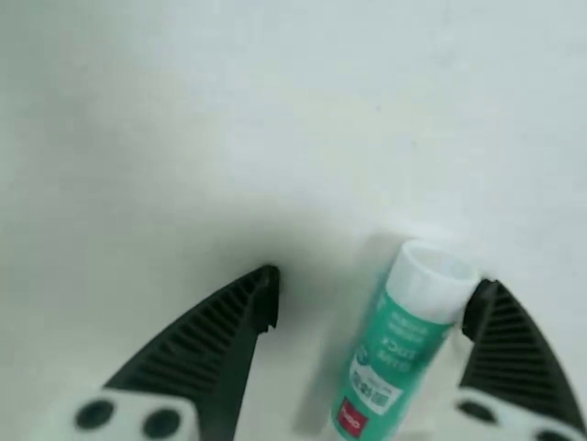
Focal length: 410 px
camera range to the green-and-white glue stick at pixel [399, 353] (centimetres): 10.4
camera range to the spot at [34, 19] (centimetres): 9.1
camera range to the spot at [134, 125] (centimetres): 10.0
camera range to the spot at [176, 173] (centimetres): 10.5
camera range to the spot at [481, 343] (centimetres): 9.3
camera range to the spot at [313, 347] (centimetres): 12.6
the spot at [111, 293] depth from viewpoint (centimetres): 12.1
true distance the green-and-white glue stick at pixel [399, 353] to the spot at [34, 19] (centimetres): 11.5
